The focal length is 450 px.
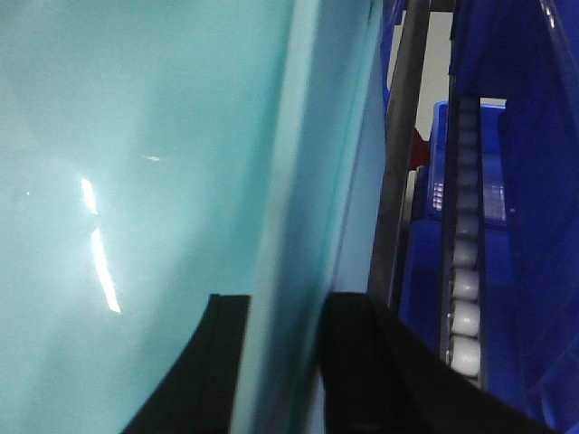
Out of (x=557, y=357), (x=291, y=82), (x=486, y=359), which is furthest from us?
(x=486, y=359)

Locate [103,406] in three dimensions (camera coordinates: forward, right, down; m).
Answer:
(0.203, -0.084, 0.092)

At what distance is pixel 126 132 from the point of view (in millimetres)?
222

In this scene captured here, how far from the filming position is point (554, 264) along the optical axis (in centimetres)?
34.7

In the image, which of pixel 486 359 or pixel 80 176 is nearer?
pixel 80 176

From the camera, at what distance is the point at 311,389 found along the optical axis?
10.6 centimetres

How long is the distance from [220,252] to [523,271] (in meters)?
0.314

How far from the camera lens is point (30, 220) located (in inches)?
8.46

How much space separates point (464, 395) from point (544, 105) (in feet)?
1.364

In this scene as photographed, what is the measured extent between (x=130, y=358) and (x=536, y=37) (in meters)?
0.448

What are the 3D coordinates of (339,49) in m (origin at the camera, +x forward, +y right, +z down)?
(0.115, 0.013, -0.039)

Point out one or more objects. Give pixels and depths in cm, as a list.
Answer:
- bin [137,163]: 22.3 cm

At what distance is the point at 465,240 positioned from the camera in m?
0.453

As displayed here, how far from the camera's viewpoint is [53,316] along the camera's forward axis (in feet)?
0.686

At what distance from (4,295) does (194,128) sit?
117mm

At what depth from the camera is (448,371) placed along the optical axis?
2.98 inches

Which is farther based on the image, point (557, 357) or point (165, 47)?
point (557, 357)

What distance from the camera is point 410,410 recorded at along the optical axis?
0.215 ft
